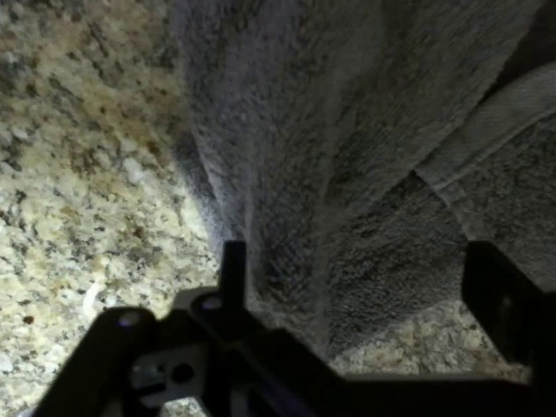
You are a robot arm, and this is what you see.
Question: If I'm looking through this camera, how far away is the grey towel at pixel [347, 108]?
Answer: 18.0 cm

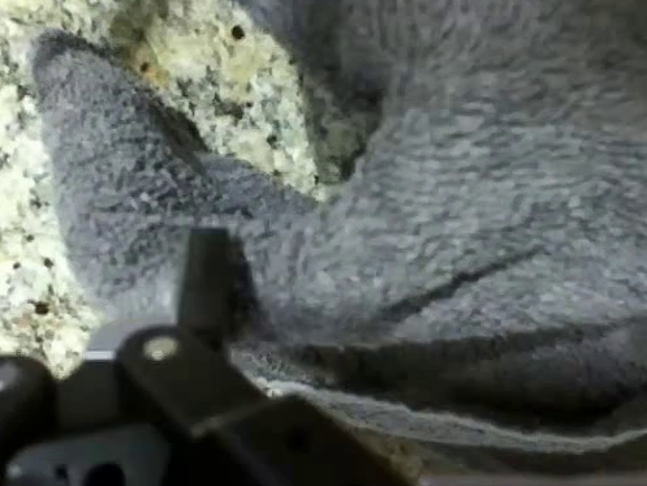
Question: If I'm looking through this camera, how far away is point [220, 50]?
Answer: 32.0 cm

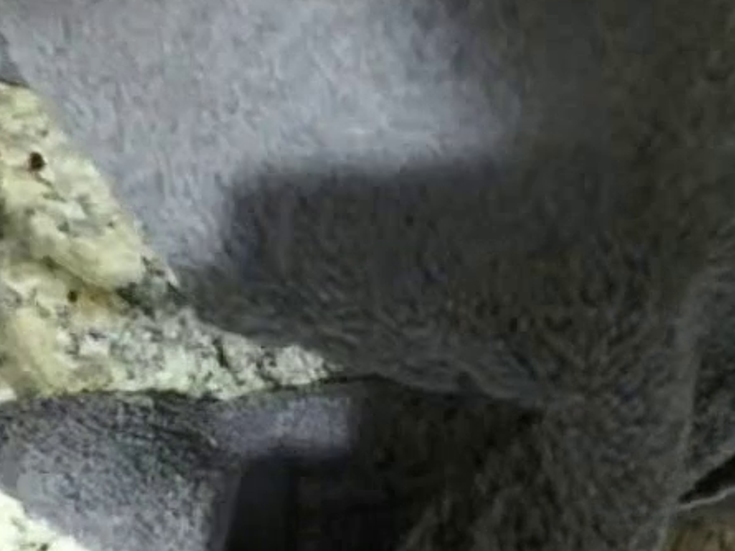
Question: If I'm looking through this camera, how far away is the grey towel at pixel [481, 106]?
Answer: 19.0 cm

